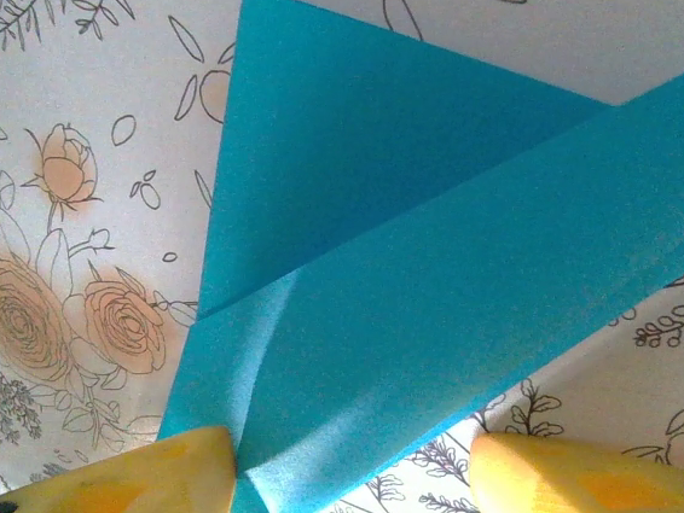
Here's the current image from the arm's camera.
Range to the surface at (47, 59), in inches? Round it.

4in

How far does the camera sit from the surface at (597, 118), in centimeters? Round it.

6cm

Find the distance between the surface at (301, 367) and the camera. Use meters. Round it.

0.09m

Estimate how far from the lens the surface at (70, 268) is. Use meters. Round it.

0.12m

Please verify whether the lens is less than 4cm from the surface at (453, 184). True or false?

false

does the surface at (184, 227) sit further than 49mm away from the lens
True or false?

true

